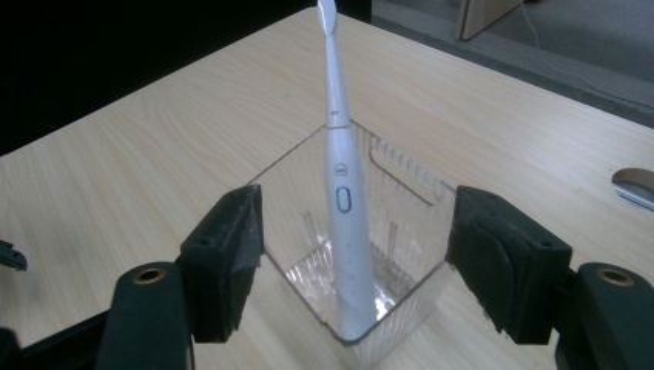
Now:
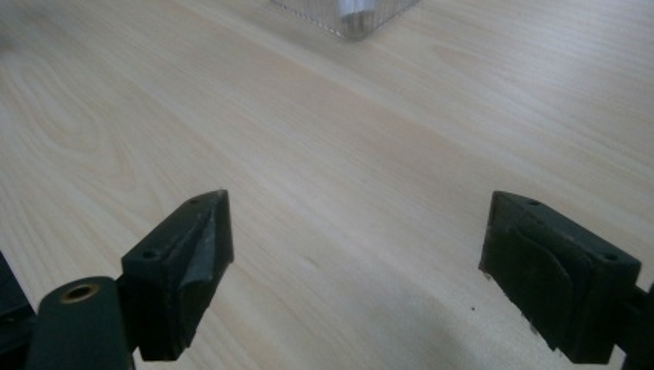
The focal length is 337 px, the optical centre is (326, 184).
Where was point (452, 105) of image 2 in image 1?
out of view
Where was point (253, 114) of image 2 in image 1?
out of view
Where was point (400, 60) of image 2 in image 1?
out of view
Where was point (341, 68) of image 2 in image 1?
out of view
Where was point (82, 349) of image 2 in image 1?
on the gripper
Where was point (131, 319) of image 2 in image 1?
on the gripper
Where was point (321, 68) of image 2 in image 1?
out of view
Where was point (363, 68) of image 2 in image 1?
out of view
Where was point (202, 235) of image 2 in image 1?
on the gripper
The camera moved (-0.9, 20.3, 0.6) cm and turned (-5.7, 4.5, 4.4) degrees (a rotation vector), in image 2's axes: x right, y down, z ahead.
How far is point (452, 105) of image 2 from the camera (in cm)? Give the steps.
Match in image 1: out of view, so can't triangulate
Depth ≈ 19.2 cm
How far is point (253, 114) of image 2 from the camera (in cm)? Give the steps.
Match in image 1: out of view, so can't triangulate
Depth ≈ 20.2 cm
